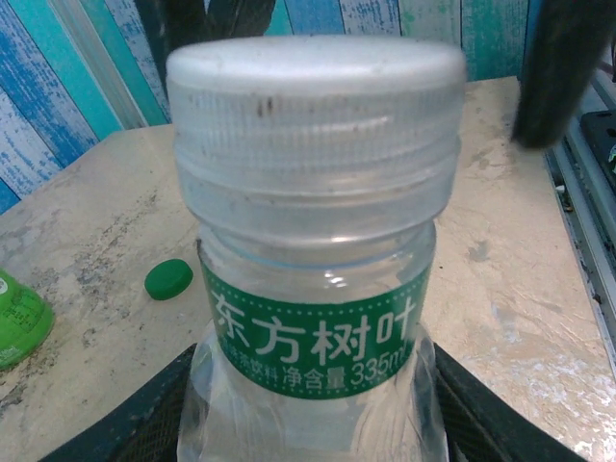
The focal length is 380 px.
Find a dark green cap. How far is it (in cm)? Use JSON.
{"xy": [169, 278], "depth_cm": 31.9}
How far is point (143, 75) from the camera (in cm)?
71.7
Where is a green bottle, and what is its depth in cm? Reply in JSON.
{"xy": [26, 317], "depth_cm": 29.7}
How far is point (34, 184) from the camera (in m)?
0.613
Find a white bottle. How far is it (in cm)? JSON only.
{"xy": [318, 143], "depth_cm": 3.8}
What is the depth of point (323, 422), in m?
0.058
